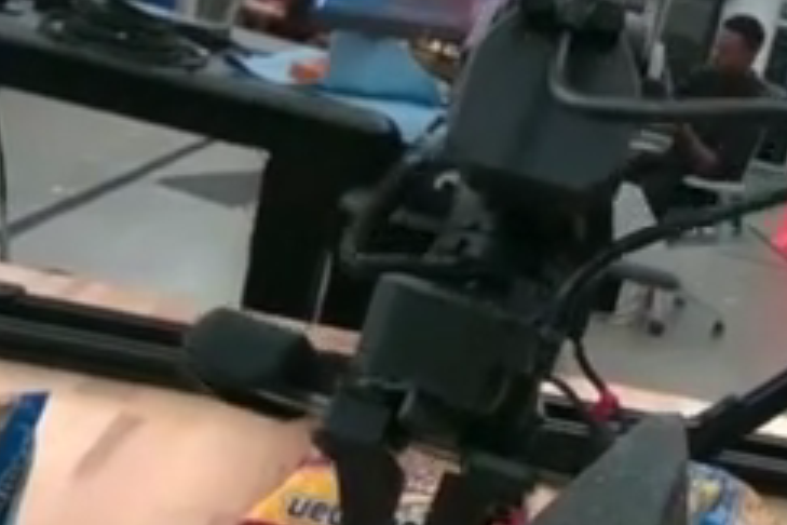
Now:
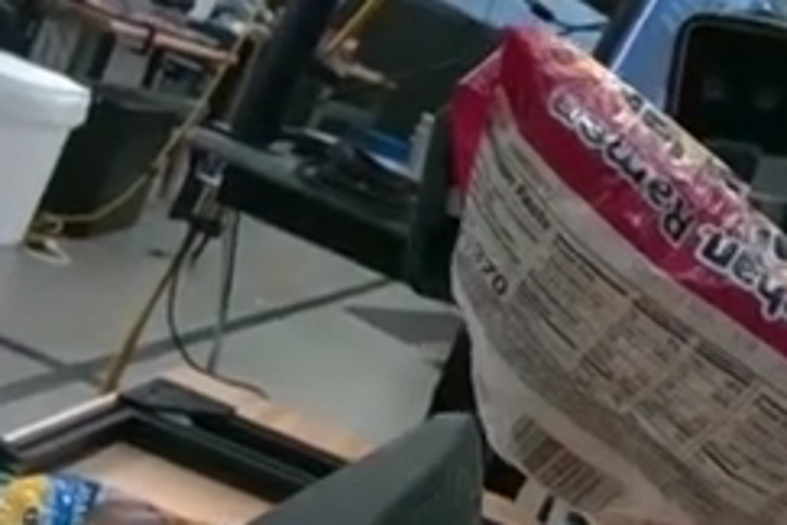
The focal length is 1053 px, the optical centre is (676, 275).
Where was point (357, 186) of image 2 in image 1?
[116, 36]
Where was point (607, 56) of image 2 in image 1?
out of view
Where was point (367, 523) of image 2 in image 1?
on the gripper
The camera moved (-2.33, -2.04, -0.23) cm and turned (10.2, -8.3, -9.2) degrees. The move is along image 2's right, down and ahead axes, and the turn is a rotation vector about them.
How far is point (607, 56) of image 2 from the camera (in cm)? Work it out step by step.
In image 1: out of view, so can't triangulate
Estimated depth ≈ 95.7 cm
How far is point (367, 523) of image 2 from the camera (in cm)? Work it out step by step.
In image 1: it moves with the camera, so can't triangulate
Estimated depth ≈ 7.9 cm
